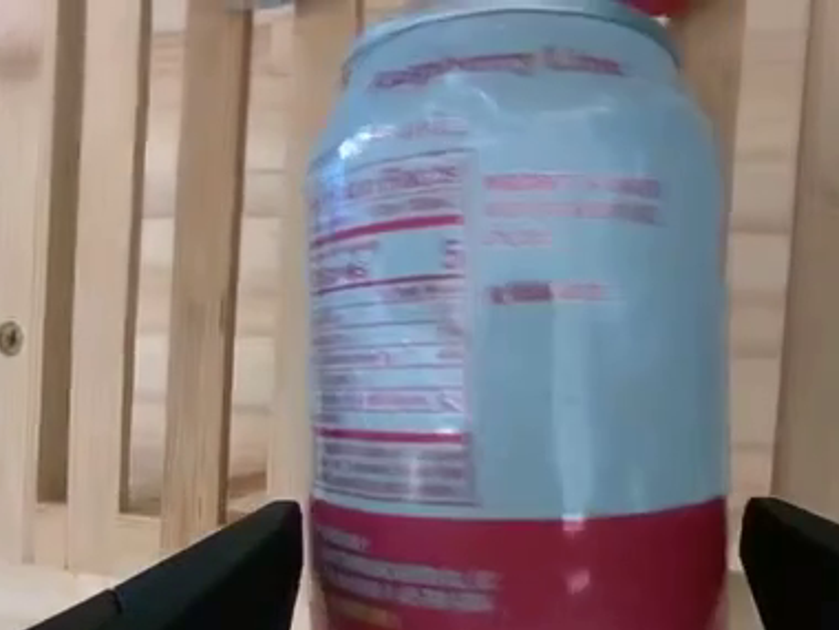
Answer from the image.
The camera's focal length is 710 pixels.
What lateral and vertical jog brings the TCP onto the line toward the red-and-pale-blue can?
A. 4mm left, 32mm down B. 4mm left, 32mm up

B

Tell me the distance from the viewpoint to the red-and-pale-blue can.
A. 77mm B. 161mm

A

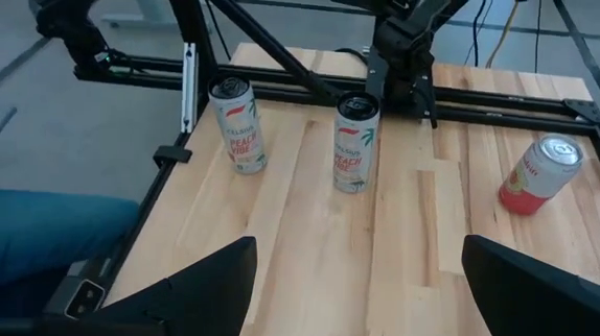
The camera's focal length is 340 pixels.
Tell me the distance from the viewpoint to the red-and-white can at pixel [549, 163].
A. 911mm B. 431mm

B

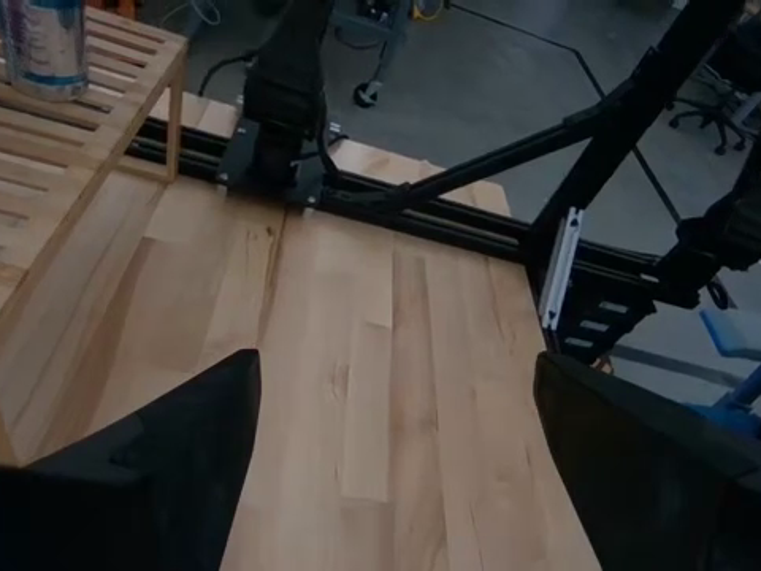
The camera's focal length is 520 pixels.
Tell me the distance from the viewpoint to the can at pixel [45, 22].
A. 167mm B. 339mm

B

